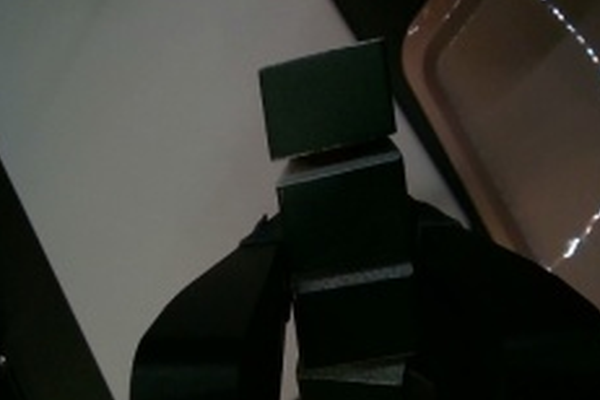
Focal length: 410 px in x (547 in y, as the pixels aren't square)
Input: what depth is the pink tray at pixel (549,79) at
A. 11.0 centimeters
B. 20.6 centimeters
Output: B
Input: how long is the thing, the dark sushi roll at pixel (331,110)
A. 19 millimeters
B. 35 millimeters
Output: B
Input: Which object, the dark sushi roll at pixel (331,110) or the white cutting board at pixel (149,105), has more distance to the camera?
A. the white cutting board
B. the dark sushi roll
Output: A
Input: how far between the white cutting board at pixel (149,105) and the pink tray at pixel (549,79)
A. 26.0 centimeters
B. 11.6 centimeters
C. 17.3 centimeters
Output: A
